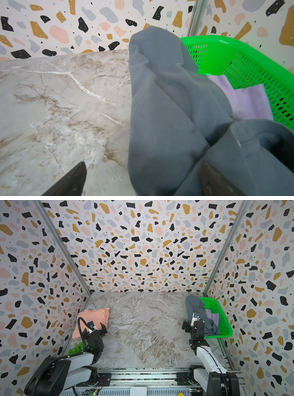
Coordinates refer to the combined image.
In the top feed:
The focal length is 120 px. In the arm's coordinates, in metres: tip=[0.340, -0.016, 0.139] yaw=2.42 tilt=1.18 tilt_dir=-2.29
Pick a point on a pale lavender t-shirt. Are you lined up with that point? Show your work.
Pale lavender t-shirt: pixel (248, 101)
Where the gripper would land if lowered vertically: (143, 187)
Error right in the picture ≈ 0.218 m
Error up in the picture ≈ 0.129 m
Picture right, in the arm's axes = (cos(yaw), sin(yaw)) = (cos(2.42), sin(2.42)) = (-0.751, 0.661)
Picture up, in the arm's axes = (-sin(yaw), cos(yaw)) = (-0.661, -0.751)
Move = error right × picture right + error up × picture up = 0.218 × (-0.751, 0.661) + 0.129 × (-0.661, -0.751) = (-0.249, 0.047) m
Target = tip + move = (0.340, -0.016) + (-0.249, 0.047) = (0.091, 0.031) m
Length of the move = √((-0.249)² + 0.047²) = 0.253 m
Lined up (within 0.02 m)? 0.253 ≥ 0.02, so no
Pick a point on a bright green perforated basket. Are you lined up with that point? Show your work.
Bright green perforated basket: pixel (248, 58)
Where the gripper would land if lowered vertically: (143, 187)
Error right in the picture ≈ 0.238 m
Error up in the picture ≈ 0.211 m
Picture right, in the arm's axes = (cos(yaw), sin(yaw)) = (cos(2.42), sin(2.42)) = (-0.751, 0.661)
Picture up, in the arm's axes = (-sin(yaw), cos(yaw)) = (-0.661, -0.751)
Move = error right × picture right + error up × picture up = 0.238 × (-0.751, 0.661) + 0.211 × (-0.661, -0.751) = (-0.318, -0.001) m
Target = tip + move = (0.340, -0.016) + (-0.318, -0.001) = (0.022, -0.017) m
Length of the move = √((-0.318)² + (-0.001)²) = 0.318 m
Lined up (within 0.02 m)? 0.318 ≥ 0.02, so no
